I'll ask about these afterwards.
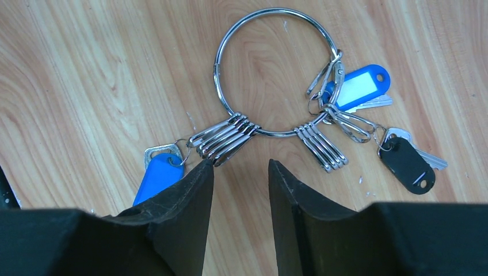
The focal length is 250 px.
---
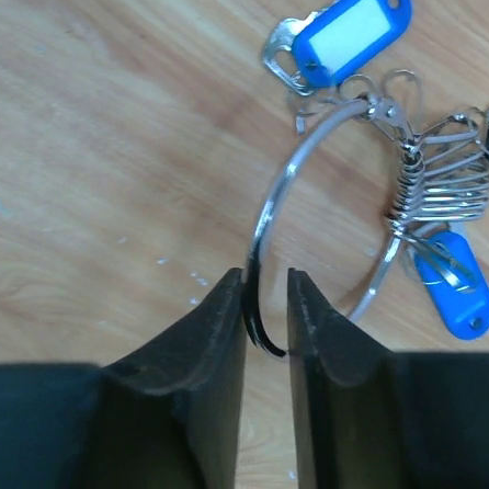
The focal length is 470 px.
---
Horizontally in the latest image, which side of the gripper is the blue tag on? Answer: Right
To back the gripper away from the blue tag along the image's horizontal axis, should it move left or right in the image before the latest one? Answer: Left
